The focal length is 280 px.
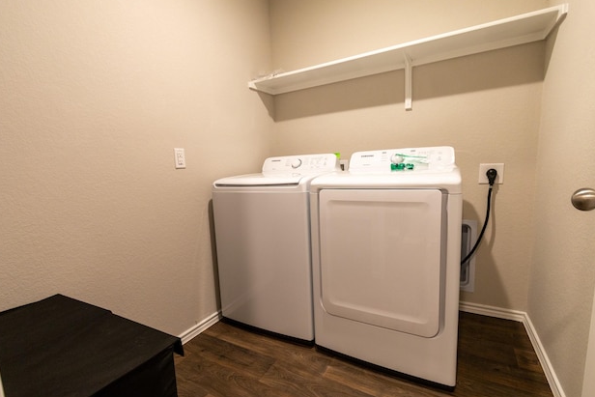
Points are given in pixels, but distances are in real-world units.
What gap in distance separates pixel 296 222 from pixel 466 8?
1.55 metres

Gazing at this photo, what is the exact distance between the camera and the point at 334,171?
1.73m

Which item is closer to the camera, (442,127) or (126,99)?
(126,99)

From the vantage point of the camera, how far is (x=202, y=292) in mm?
1743

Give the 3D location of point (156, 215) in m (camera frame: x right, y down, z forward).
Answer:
(-0.73, 0.09, 1.46)

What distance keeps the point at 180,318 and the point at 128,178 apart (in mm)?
833

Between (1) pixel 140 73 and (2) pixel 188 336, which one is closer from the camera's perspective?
(1) pixel 140 73

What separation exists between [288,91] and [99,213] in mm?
1582

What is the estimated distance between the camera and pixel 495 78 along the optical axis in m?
1.60

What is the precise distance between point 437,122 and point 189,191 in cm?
155

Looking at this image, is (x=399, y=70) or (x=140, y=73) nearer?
(x=140, y=73)

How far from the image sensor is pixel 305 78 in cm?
207

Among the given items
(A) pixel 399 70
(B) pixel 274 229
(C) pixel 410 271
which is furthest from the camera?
(A) pixel 399 70

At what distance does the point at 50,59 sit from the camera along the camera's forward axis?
41.9 inches

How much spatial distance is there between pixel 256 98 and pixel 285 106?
27 cm

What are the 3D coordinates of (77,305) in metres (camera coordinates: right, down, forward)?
(-0.77, 0.37, 0.98)

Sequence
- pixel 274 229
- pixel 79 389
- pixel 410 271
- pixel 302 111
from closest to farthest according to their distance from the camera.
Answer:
1. pixel 79 389
2. pixel 410 271
3. pixel 274 229
4. pixel 302 111

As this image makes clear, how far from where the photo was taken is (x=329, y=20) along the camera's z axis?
202 cm

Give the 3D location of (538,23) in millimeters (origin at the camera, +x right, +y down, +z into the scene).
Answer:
(1159, -841, 1376)

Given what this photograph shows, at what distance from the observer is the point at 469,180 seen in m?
1.72

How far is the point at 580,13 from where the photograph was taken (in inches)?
42.3

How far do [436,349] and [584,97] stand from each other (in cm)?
110

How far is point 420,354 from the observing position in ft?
4.03
